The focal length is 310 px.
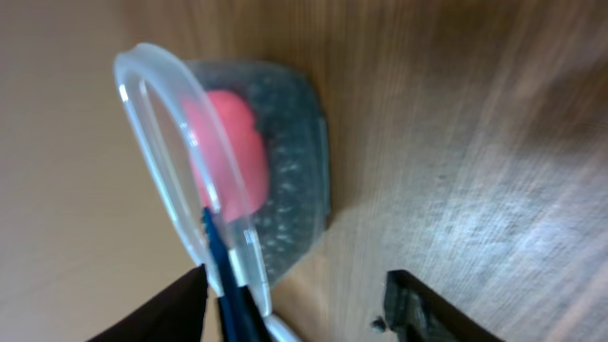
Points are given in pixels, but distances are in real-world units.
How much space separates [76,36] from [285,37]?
0.367m

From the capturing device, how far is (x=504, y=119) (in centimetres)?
9.8

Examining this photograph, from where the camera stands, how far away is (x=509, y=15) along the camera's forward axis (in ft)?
0.281

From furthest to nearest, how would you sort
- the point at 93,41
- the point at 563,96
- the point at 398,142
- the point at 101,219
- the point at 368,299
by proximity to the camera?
the point at 101,219
the point at 93,41
the point at 368,299
the point at 398,142
the point at 563,96

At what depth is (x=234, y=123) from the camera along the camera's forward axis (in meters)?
0.128

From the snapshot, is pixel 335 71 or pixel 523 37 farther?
pixel 335 71

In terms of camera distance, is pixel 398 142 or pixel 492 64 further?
pixel 398 142

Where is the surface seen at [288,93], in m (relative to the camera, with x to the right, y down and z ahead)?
(-0.006, -0.037, 0.147)

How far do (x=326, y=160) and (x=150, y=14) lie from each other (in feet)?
0.865

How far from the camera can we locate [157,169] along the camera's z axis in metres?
0.212

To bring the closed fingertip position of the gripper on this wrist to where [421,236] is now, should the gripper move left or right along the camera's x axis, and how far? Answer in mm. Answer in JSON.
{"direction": "right", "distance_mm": 58}

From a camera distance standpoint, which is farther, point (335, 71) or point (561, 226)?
point (335, 71)

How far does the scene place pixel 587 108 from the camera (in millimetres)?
81

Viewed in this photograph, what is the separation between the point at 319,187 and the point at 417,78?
0.081 meters

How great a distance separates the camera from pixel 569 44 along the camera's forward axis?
0.258 feet

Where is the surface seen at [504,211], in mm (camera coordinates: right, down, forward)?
(74, 15, 110)

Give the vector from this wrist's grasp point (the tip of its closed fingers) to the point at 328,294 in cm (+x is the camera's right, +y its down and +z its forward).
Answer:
(2.3, 6.9, 16.2)

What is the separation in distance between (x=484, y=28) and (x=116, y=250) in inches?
24.00

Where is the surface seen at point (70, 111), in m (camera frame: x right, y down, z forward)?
(-0.311, -0.080, 0.413)

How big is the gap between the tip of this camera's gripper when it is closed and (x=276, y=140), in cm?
7.0

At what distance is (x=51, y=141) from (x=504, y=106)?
51.1 cm

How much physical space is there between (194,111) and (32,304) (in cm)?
58.2

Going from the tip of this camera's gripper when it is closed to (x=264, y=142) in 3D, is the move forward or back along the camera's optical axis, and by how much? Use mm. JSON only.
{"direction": "forward", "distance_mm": 46}

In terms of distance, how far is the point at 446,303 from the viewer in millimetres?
70

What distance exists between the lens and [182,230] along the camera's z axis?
0.773 feet

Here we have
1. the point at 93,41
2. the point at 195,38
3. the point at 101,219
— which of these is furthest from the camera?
the point at 101,219

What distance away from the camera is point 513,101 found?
9.4 cm
